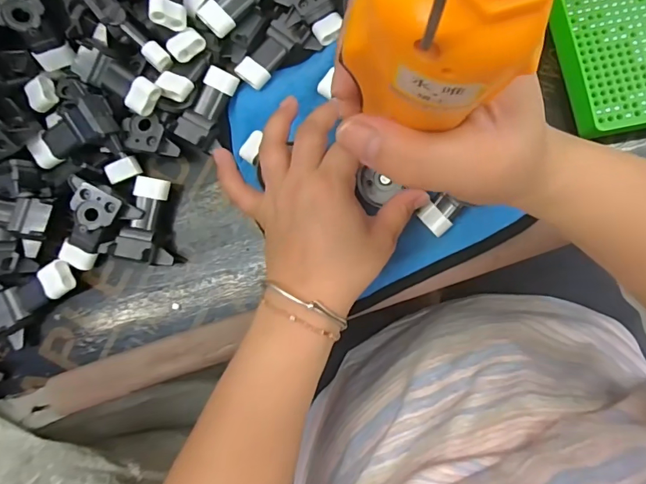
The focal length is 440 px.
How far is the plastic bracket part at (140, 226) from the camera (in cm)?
33.9
